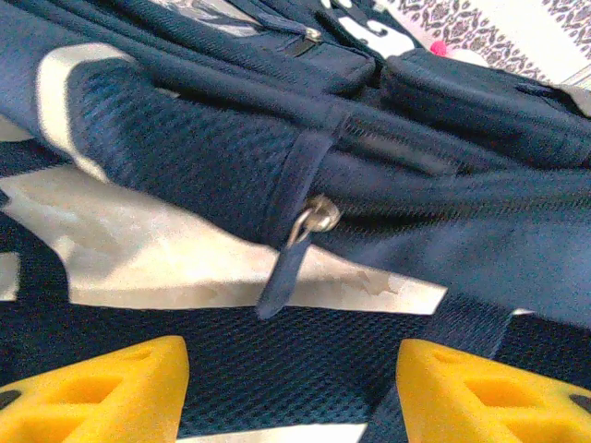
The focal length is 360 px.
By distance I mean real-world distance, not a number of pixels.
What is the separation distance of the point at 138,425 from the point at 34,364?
91 mm

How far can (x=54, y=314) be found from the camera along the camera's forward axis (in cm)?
14.8

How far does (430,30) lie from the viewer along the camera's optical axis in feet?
1.985

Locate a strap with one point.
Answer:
[277,365]

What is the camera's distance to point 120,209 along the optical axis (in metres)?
0.195

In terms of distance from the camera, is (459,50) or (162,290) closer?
(162,290)

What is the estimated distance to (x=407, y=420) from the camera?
88 millimetres

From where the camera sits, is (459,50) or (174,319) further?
(459,50)

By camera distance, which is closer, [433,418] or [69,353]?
[433,418]

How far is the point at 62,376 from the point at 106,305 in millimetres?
107

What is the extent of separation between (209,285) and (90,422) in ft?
0.490

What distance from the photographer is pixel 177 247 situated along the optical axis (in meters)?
0.204

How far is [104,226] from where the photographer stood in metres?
0.186

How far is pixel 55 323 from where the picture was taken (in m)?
0.145

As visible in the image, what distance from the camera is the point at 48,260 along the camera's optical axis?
0.527ft

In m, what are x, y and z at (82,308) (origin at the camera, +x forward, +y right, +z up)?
(0.155, -0.089, -0.036)

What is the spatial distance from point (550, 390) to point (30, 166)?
0.216m

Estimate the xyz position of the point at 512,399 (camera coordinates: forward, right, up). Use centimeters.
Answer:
(7.0, 4.4, -3.4)
